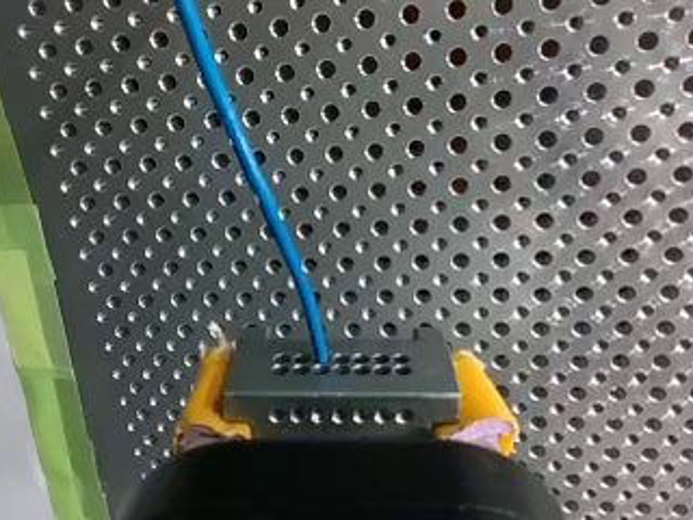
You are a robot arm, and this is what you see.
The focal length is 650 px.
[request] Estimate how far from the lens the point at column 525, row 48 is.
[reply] Approximately 29.4cm.
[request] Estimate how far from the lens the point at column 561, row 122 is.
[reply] Approximately 30.4cm.
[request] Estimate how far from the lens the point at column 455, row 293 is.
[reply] Approximately 35.0cm.
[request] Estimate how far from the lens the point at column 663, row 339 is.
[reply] Approximately 33.8cm.
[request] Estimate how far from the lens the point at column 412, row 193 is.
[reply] Approximately 32.7cm.
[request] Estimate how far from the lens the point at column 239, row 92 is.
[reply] Approximately 32.0cm.
